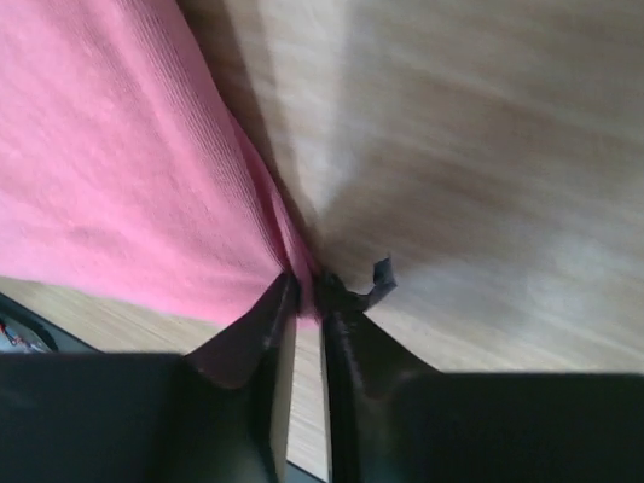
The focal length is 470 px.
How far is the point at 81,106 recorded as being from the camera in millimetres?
133

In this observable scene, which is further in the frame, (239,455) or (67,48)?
(67,48)

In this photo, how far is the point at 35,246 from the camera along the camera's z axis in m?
0.207

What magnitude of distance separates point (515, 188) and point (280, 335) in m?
0.054

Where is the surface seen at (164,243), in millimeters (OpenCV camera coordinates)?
(-53, 1, 160)

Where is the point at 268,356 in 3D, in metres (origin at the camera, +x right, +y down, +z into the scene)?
(-0.009, 0.020, 0.082)

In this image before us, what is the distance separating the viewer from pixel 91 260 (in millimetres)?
194

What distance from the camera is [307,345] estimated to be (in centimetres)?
19.7

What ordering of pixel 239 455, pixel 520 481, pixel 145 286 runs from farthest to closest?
pixel 145 286 > pixel 239 455 > pixel 520 481

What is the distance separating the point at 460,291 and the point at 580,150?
2.03 inches

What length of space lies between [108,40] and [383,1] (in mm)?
70

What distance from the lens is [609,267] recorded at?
0.314 feet

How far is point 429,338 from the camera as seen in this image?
0.146 m

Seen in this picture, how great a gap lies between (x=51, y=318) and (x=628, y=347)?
17.17 inches

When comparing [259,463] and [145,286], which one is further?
[145,286]

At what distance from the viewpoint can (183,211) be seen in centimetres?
14.4

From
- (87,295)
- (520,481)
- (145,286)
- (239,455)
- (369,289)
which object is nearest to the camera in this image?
(520,481)

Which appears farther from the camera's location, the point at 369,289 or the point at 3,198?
the point at 3,198

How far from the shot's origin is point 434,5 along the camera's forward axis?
0.244 ft

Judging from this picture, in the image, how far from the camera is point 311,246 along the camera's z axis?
0.140m

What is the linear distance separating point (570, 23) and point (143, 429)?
74mm

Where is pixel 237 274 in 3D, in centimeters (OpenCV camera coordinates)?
(-2.8, 1.1, 15.5)

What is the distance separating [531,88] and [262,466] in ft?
0.235
